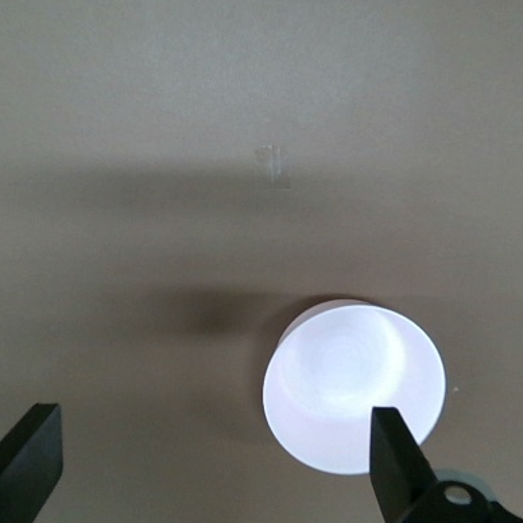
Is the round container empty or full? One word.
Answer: Empty
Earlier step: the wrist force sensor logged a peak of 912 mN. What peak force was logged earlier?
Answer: The wrist force sensor logged a peak of 912 mN.
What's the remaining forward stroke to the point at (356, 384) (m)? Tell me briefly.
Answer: I'd say 0.216 m.
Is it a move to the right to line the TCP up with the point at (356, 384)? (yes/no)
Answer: Yes
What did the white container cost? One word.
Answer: Unknown
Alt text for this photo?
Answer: A round white container sits on a plain grey-brown surface between two black gripper fingers.
